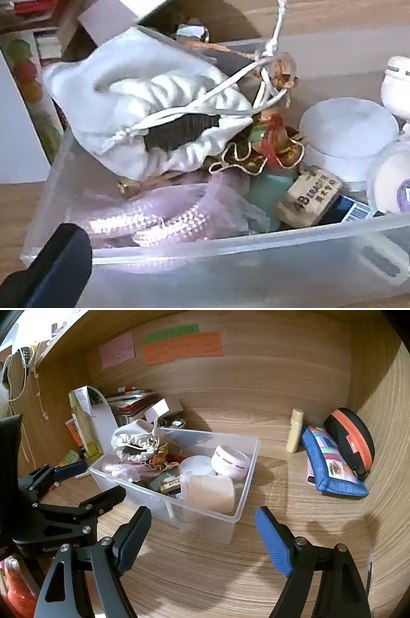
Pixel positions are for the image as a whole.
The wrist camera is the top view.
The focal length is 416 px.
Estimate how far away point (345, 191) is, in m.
0.240
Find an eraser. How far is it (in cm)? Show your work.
Position in the image: (308, 193)
Edge pixels: (290, 186), (326, 214)
Size in the image = sqrt((326 - 290)^2 + (214 - 186)^2) = 46 px
True size: about 2.6 cm
Distance from the camera = focal length * true size / size in the image = 416 * 2.6 / 46 = 23.5 cm
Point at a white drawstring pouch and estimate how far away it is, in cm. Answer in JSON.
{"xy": [150, 109], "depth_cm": 17.5}
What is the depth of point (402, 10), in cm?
41.2
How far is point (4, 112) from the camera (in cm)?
24.9
